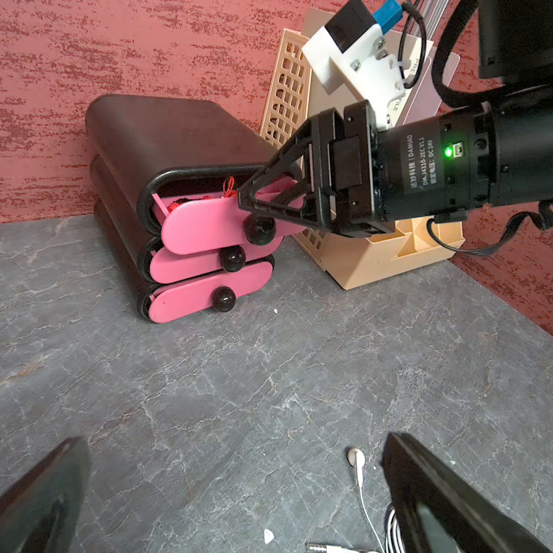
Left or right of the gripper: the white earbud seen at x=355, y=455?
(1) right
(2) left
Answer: (1)
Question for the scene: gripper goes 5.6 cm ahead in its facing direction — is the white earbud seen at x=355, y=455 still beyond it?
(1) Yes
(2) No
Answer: (1)
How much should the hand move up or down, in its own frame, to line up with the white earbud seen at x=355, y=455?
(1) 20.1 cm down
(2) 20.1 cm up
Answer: (1)
